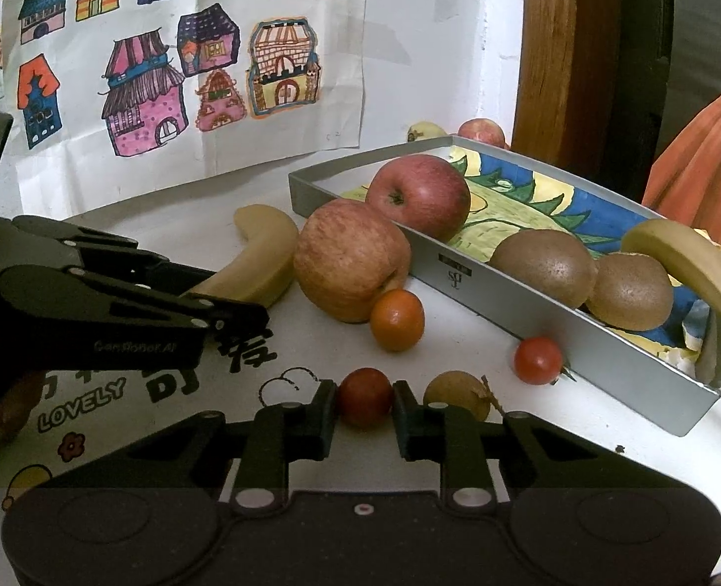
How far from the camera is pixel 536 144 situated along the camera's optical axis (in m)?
0.46

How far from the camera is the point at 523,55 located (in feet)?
1.31

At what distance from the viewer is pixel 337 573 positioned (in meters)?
0.04

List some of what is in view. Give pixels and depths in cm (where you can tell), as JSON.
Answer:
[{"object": "small yellowish round fruit", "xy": [457, 397]}, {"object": "small dark-red cherry tomato", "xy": [364, 397], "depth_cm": 13.1}]

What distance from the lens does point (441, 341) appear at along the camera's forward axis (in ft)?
0.66

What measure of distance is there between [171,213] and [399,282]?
0.830 feet

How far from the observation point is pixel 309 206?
12.14 inches

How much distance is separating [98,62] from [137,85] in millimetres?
47

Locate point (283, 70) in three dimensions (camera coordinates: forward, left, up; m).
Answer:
(0.315, 0.077, 0.221)

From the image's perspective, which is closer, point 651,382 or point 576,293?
point 651,382

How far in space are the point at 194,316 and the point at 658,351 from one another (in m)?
0.26

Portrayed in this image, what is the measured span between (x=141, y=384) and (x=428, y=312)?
6.78 inches

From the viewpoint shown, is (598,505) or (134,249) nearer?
(598,505)

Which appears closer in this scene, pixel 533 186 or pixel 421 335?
pixel 421 335

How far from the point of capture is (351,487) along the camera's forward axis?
0.14 m

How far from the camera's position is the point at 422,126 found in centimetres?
43.8

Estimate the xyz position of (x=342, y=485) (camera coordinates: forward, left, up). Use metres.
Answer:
(0.136, 0.007, -0.078)

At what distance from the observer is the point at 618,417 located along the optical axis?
0.496 feet
